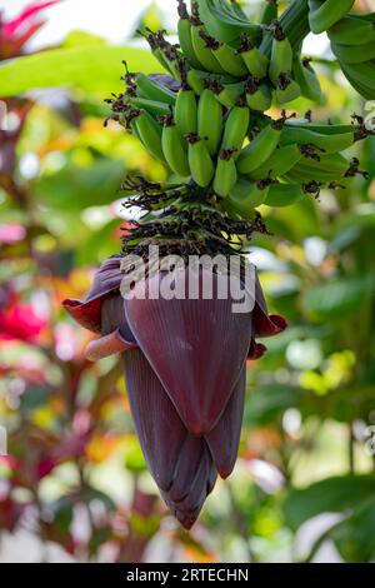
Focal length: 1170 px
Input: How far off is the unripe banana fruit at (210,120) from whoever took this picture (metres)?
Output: approx. 1.21 meters
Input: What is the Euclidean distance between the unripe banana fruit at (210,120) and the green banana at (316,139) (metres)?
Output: approx. 0.12 meters
